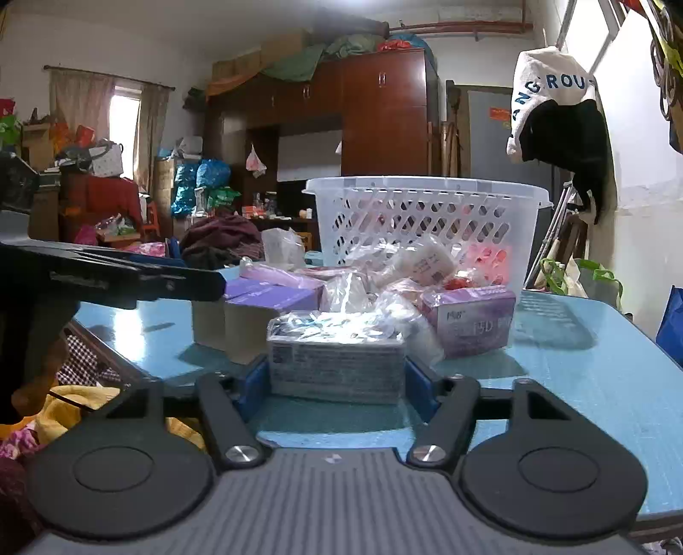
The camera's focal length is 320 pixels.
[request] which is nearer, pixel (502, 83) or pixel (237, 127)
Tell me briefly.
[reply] Pixel (502, 83), by the look of it.
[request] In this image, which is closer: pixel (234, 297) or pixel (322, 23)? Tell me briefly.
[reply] Pixel (234, 297), it seems.
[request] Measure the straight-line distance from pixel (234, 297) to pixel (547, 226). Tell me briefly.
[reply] Looks like 285 centimetres.
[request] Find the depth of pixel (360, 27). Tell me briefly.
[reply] Estimated at 235 centimetres.
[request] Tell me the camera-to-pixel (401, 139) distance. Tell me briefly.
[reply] Roughly 239 centimetres from the viewpoint.
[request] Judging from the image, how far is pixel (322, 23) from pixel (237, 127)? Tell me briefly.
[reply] About 149 centimetres apart.
